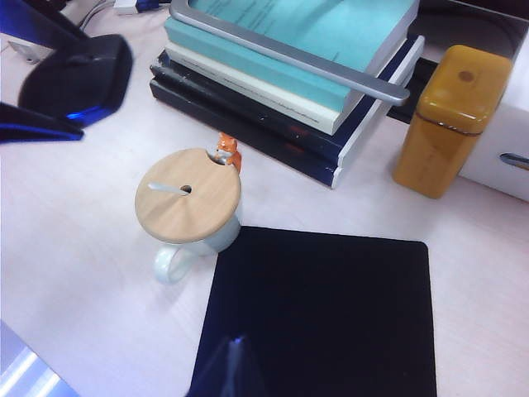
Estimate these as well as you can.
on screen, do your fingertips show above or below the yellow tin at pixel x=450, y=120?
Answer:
Below
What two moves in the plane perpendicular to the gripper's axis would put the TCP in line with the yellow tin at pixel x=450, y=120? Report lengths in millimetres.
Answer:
160 mm to the right; 32 mm down
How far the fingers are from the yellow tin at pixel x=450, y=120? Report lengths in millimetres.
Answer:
302 mm
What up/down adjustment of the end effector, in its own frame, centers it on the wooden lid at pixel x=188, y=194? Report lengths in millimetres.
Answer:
106 mm down
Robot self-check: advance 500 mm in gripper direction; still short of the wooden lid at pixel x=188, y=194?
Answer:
Nope
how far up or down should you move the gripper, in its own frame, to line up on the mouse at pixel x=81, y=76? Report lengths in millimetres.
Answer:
27 mm up
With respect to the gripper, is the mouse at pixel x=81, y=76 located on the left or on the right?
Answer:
Left
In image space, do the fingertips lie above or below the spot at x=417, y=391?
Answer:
Above
